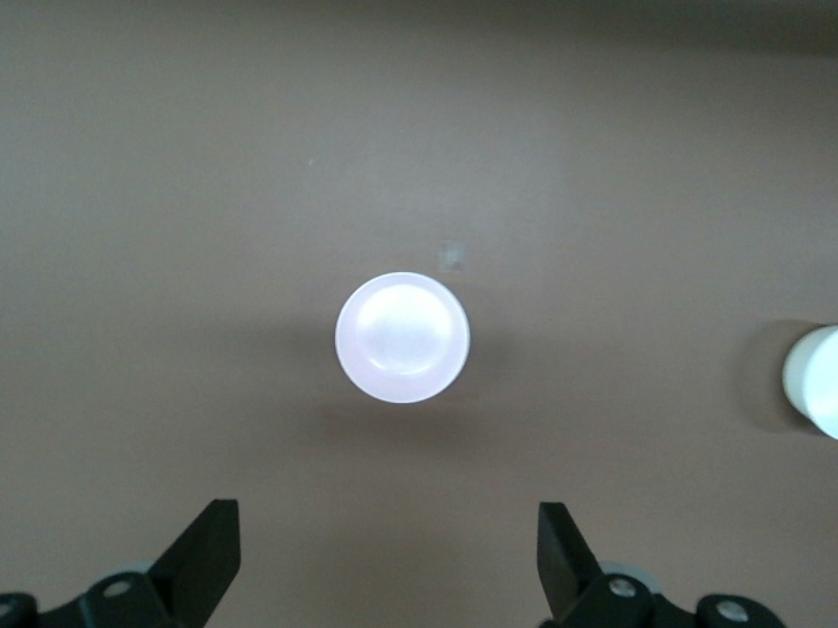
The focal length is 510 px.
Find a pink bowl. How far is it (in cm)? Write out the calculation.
Pixel: (400, 339)
Edge pixels: (335, 338), (469, 338)
Apparent size = 469 - 335 = 134 px
Physical size ≈ 12.7 cm
Distance = focal length · physical size / apparent size = 510 · 12.7 / 134 = 48.3 cm
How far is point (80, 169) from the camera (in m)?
0.476
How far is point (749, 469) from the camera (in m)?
0.525
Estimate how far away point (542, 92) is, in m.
0.475
